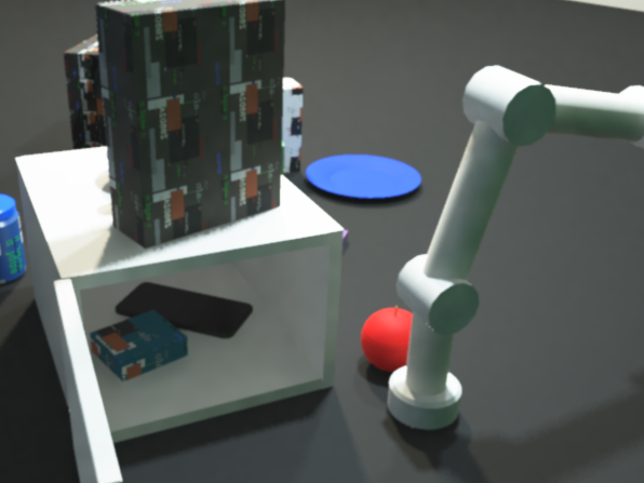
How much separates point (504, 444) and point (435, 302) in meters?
0.179

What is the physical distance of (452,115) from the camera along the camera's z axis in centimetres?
182.9

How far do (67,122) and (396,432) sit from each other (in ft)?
3.755

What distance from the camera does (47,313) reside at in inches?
34.87

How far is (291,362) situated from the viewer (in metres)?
0.896

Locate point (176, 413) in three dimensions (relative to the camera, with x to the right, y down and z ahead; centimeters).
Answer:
(-14.9, 17.7, 80.6)

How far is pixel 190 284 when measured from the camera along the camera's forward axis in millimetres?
1044

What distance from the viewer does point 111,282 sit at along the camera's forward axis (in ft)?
2.319

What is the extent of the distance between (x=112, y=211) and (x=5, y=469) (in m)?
0.266

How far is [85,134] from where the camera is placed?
1.390 meters

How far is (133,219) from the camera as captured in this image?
2.431 feet

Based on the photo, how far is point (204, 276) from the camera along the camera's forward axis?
1.066 metres

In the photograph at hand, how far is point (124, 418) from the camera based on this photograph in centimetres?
79.5

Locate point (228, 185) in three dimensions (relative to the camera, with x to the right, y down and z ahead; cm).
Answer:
(-9.3, -5.6, 78.1)

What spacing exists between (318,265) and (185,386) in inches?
7.68

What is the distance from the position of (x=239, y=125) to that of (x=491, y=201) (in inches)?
9.88

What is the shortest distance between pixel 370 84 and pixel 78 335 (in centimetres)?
154.2

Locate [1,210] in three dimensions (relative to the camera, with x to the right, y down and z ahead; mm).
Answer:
(-415, -41, 1010)
